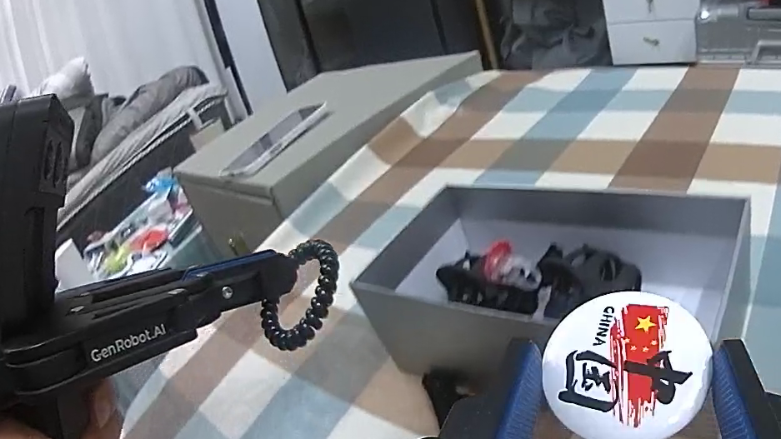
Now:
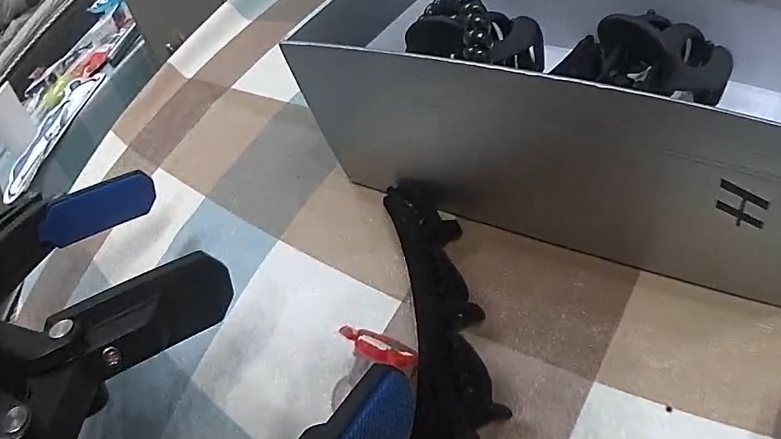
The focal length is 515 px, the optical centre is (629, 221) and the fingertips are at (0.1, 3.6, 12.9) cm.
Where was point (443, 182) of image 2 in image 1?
[458, 371]
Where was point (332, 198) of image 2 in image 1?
[388, 379]
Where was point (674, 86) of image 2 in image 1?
[593, 295]
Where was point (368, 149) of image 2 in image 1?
[409, 350]
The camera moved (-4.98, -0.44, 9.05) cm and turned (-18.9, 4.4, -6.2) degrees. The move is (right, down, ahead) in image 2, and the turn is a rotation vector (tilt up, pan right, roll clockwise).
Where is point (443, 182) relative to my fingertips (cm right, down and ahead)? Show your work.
Same point in image 1: (458, 371)
Lens distortion: too large to triangulate
Estimated depth ≈ 15.1 cm
Right of the camera ≈ -5.8 cm
Down from the camera ≈ -1.2 cm
Offset = (right, down, depth) - fingertips = (-5.8, -1.2, 15.1) - (0.1, 3.6, 12.9) = (-5.9, -4.8, 2.2) cm
Between the fingers? no
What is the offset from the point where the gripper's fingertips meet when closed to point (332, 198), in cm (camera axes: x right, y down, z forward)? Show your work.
Same point in image 1: (388, 379)
Lens distortion: too large to triangulate
Estimated depth ≈ 17.0 cm
Right of the camera ≈ -11.1 cm
Down from the camera ≈ -0.8 cm
Offset = (right, down, depth) - fingertips = (-11.1, -0.8, 17.0) - (0.1, 3.6, 12.9) = (-11.2, -4.4, 4.1) cm
Between the fingers? no
